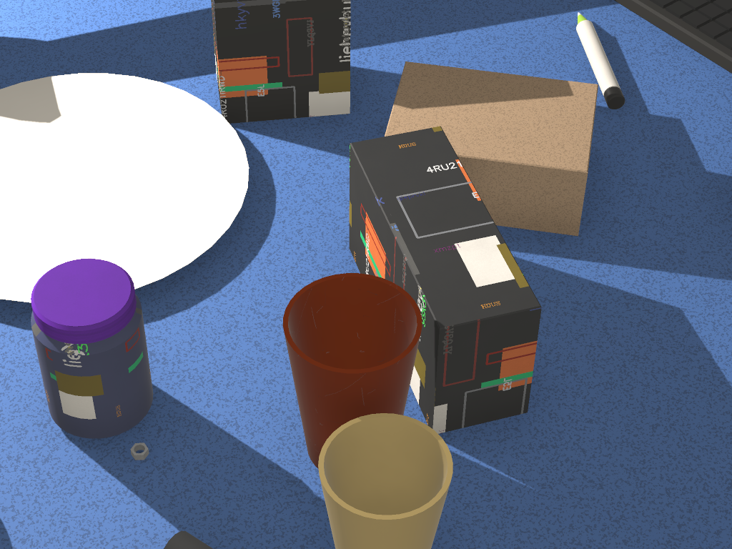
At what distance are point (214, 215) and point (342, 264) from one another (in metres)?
0.100

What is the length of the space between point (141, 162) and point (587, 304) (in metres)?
0.353

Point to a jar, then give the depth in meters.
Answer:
(91,348), 0.866 meters

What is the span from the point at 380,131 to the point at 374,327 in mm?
294

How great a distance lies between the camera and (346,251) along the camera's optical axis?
3.450 feet

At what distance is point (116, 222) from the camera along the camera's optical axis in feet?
3.494

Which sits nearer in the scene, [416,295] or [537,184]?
[416,295]

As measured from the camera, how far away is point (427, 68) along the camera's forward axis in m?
1.108

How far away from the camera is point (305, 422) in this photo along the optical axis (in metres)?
0.884

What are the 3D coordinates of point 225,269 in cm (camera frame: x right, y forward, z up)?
(-9.9, 103.7, 0.3)

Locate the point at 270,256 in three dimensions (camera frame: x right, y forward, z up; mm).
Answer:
(-68, 1047, 12)

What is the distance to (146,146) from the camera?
44.37 inches

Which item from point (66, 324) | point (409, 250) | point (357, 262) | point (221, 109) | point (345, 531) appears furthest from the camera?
point (221, 109)

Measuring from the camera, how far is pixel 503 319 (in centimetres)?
87.4

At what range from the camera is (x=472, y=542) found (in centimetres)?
87.3

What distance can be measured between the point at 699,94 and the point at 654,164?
0.332ft

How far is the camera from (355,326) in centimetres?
89.7

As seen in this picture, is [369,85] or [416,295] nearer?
[416,295]

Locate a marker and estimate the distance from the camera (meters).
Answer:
[600,63], 1.194 meters
